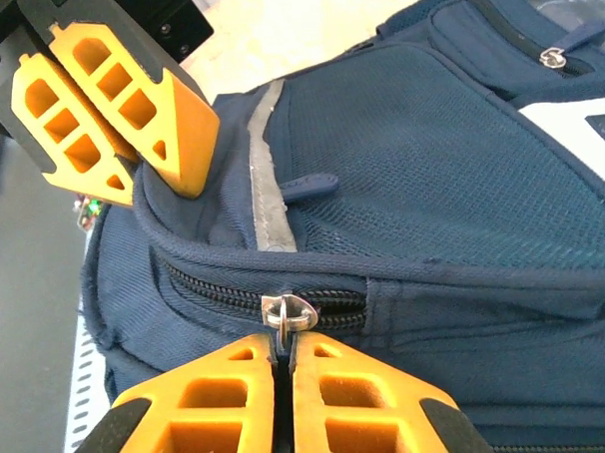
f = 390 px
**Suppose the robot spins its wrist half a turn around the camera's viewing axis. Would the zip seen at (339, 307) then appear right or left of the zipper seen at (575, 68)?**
Right

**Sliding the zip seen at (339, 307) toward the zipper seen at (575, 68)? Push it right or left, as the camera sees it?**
Right

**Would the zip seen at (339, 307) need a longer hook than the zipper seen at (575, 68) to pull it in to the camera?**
No

